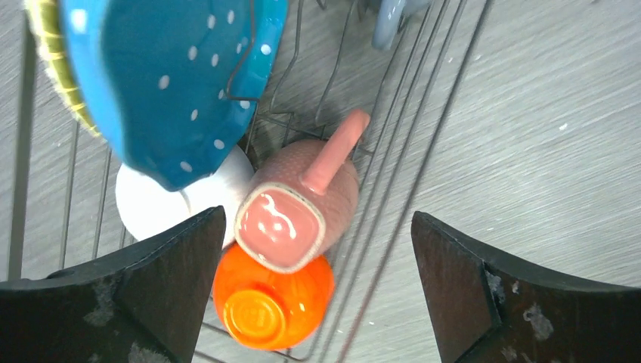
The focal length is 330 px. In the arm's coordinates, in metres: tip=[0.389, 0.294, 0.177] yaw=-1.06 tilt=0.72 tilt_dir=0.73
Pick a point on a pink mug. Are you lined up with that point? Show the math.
Pink mug: at (297, 209)
Spot straight below the gripper: (330, 198)
Error right in the picture ≈ -0.016 m
Error up in the picture ≈ -0.004 m
Picture right, in the arm's axes = (cos(yaw), sin(yaw)) = (cos(-1.06), sin(-1.06)) = (0.489, -0.872)
Picture up, in the arm's axes = (-sin(yaw), cos(yaw)) = (0.872, 0.489)
Move = error right × picture right + error up × picture up = -0.016 × (0.489, -0.872) + (-0.004) × (0.872, 0.489) = (-0.011, 0.012) m
Target = tip + move = (0.389, 0.294) + (-0.011, 0.012) = (0.378, 0.306) m
Distance to move = √((-0.011)² + 0.012²) = 0.016 m
Lined up (within 0.02 m)? 0.016 < 0.02, so yes
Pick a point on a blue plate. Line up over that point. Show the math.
Blue plate: at (156, 51)
Spot straight below the gripper: (330, 198)
Error right in the picture ≈ -0.073 m
Error up in the picture ≈ 0.075 m
Picture right, in the arm's axes = (cos(yaw), sin(yaw)) = (cos(-1.06), sin(-1.06)) = (0.489, -0.872)
Picture up, in the arm's axes = (-sin(yaw), cos(yaw)) = (0.872, 0.489)
Move = error right × picture right + error up × picture up = -0.073 × (0.489, -0.872) + 0.075 × (0.872, 0.489) = (0.030, 0.100) m
Target = tip + move = (0.389, 0.294) + (0.030, 0.100) = (0.419, 0.394) m
Distance to move = √(0.030² + 0.100²) = 0.104 m
Already lined up (within 0.02 m)? 0.104 ≥ 0.02, so no
